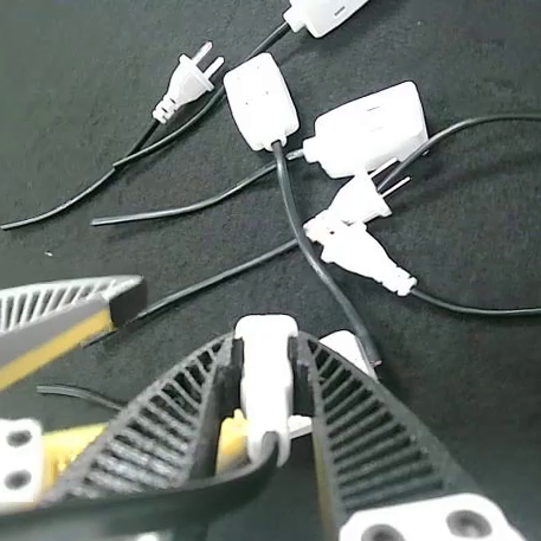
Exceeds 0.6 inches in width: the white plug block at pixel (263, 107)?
yes
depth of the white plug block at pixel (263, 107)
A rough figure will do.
The camera is 0.27 metres from the white plug block at pixel (263, 107).
